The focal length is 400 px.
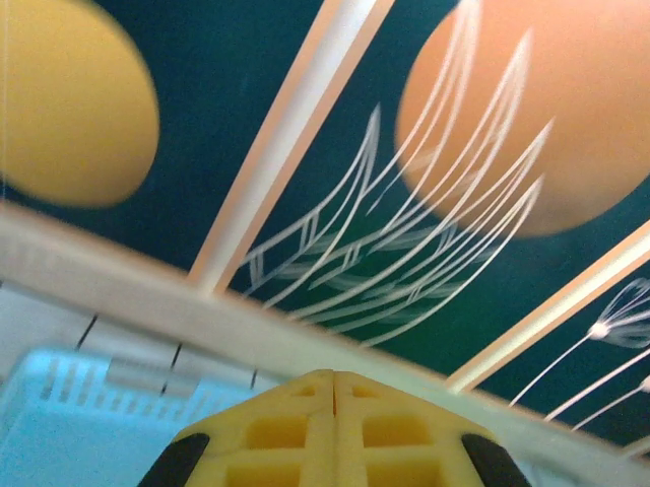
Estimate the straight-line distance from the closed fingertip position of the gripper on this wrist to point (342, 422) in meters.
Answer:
0.026

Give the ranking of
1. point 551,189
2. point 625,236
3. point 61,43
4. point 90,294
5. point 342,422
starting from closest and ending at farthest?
point 342,422 < point 61,43 < point 551,189 < point 625,236 < point 90,294

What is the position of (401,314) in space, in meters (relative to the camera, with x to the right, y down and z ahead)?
(0.088, 0.076, 0.449)

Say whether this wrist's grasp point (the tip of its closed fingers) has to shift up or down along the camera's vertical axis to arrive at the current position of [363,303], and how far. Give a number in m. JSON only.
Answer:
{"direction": "down", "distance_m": 0.030}

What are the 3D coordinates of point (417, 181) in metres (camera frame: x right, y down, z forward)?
(0.083, -0.057, 0.351)

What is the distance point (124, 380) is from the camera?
370 millimetres

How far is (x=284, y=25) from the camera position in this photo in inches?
11.02

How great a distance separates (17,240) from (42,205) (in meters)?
0.057

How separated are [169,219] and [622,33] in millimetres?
389

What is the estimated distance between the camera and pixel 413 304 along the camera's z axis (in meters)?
0.441

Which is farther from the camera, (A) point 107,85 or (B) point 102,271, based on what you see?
(B) point 102,271

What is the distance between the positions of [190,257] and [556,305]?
39.5cm

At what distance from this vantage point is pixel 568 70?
0.294m

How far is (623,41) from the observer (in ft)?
0.926

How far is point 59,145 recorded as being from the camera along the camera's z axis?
1.103 ft

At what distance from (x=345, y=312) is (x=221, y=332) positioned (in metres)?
0.147

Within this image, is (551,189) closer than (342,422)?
No

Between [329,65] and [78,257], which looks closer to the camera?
[329,65]

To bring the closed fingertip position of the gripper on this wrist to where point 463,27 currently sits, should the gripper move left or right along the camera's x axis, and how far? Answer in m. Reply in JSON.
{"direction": "right", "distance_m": 0.097}

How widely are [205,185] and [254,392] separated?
0.207m

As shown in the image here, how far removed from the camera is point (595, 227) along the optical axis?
37.6cm

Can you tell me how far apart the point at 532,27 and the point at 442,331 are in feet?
1.030

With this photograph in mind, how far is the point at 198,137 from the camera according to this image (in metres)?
0.330

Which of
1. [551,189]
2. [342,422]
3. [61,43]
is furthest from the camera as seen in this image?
[551,189]

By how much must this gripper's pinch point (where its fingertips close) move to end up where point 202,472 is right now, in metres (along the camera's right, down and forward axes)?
(-0.018, -0.003, -0.039)

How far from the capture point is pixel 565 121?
0.317 meters

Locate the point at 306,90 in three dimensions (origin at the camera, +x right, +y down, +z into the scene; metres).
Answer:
(-0.013, -0.119, 0.306)
